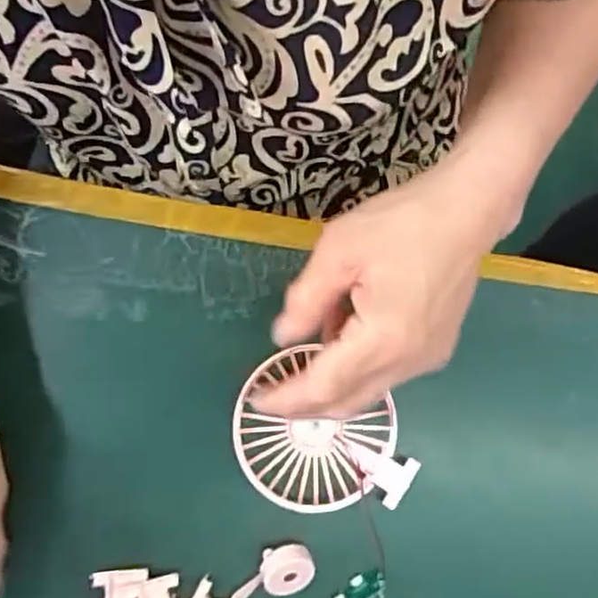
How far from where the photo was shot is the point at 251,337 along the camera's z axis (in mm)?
409

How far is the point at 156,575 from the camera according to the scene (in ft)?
1.24

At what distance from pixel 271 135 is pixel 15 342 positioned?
19.7cm

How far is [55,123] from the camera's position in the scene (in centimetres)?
38.2

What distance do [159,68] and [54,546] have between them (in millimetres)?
264

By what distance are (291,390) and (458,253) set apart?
10.0cm

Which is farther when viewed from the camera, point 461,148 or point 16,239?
point 16,239

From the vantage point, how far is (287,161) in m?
0.39

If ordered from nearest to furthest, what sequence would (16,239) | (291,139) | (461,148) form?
(461,148)
(291,139)
(16,239)

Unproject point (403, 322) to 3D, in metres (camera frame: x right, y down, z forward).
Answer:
(0.045, 0.010, 0.282)

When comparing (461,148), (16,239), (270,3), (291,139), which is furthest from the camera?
(16,239)

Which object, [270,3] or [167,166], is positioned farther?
[167,166]

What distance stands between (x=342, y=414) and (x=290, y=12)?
0.18 metres

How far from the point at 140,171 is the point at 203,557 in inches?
9.40

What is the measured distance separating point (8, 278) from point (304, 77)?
233 mm

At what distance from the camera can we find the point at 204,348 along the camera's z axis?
409 millimetres

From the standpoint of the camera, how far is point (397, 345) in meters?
0.28

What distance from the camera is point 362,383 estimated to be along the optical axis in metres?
0.30

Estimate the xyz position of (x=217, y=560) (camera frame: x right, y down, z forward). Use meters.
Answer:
(-0.046, 0.148, 0.384)

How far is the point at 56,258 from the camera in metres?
0.42

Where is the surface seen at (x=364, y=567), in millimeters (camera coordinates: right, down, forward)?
(38, 152, 379)

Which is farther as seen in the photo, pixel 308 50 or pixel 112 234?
pixel 112 234

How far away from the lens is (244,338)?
40.8 cm
